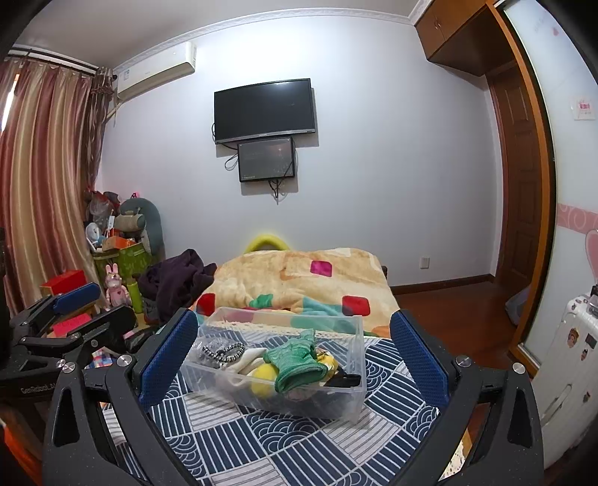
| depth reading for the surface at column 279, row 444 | 0.2 m |
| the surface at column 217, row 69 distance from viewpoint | 1.4 m |
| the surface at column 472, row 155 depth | 1.4 m |
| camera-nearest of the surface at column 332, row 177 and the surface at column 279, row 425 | the surface at column 279, row 425 |
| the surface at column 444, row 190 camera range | 1.5 m |
